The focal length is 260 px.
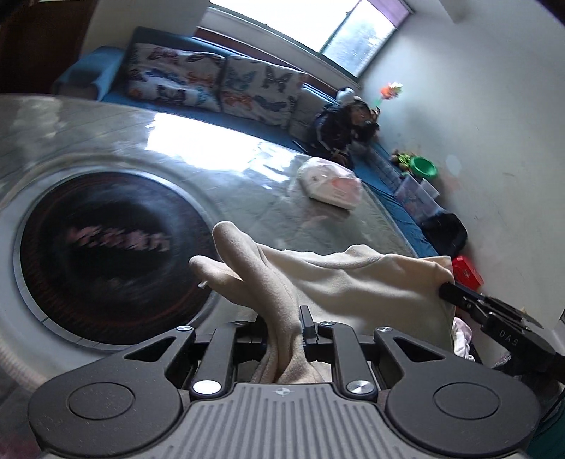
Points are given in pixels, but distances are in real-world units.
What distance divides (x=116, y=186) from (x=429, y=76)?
2981 mm

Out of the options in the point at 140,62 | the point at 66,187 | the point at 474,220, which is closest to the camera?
the point at 66,187

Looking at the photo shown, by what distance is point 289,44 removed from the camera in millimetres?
2054

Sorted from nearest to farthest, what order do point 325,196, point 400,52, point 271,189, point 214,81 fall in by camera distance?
point 271,189 < point 325,196 < point 214,81 < point 400,52

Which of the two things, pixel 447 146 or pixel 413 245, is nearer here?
pixel 413 245

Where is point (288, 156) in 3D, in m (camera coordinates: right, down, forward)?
(0.010, -0.215, 0.588)

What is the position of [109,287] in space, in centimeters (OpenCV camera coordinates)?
(-15.6, 3.5, 19.5)

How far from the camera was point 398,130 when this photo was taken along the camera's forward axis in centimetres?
234.4

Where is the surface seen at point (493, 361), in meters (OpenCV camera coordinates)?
(1.709, 0.919, 1.481)

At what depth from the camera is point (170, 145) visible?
1.245 feet

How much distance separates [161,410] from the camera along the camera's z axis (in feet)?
0.16

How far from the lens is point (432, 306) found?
229 millimetres

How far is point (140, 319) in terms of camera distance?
19.4 cm

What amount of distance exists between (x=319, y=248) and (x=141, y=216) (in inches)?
10.17

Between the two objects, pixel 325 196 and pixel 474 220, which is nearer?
pixel 325 196

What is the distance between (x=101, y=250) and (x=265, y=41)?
2640mm

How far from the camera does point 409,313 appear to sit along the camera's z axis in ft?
0.71

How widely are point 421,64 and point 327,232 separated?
2894 millimetres

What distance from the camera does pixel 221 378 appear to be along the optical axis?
6.4 cm

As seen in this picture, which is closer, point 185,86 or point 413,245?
point 185,86

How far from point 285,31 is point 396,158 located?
1752 mm

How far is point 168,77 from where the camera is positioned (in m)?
1.20

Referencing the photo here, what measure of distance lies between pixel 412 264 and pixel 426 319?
58 mm
